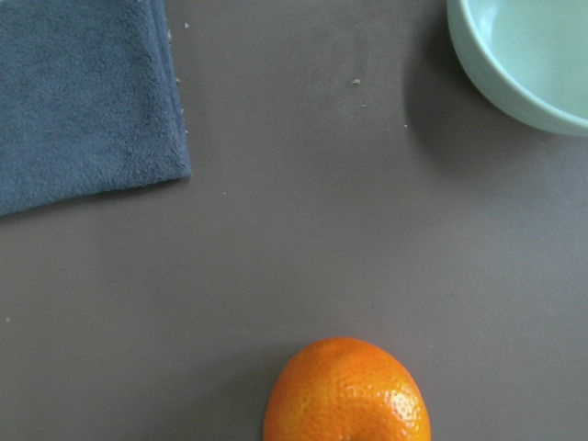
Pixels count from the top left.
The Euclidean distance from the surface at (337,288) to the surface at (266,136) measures nine centimetres.
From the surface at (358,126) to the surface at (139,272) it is fourteen centimetres.
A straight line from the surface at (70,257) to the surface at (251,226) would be ten centimetres long.
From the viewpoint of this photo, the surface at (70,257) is twenty-two centimetres away.
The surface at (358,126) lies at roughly twenty-three centimetres from the camera.
